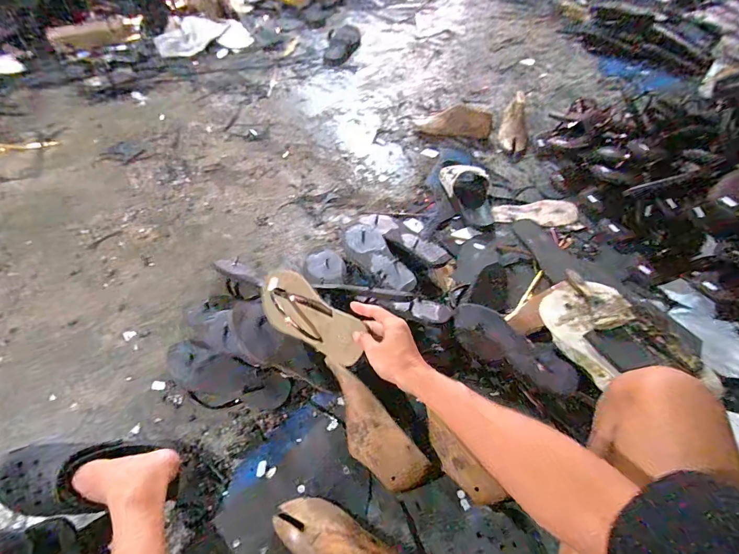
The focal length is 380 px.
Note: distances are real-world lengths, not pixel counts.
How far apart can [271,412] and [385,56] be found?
4.260 feet

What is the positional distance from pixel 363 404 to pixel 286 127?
91.8cm

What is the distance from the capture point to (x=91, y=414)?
68.5 centimetres

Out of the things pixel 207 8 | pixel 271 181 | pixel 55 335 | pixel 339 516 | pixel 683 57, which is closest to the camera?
pixel 339 516

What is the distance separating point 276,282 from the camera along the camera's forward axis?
658mm

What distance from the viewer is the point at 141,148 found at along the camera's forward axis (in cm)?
114.4

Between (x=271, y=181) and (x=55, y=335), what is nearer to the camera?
(x=55, y=335)

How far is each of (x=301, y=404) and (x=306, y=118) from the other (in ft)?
2.957

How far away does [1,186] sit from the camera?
1.039m

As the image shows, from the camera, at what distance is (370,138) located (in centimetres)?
116.0

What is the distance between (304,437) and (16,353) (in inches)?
24.58

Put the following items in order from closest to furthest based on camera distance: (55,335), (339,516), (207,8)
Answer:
1. (339,516)
2. (55,335)
3. (207,8)

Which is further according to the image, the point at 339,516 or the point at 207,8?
the point at 207,8

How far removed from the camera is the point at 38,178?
3.505 ft

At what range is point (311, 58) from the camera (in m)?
1.389

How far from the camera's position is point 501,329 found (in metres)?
0.698

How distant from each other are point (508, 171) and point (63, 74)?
1.478 meters

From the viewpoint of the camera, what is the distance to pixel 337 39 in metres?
1.444

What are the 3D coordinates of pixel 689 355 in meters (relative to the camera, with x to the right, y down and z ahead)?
(0.515, 0.126, 0.614)

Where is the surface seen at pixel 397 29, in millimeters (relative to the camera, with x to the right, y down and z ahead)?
(111, -982, 1511)

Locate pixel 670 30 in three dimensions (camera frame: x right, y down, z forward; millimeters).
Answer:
(1008, -829, 1280)

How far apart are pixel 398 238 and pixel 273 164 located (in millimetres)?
489

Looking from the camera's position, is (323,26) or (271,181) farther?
(323,26)
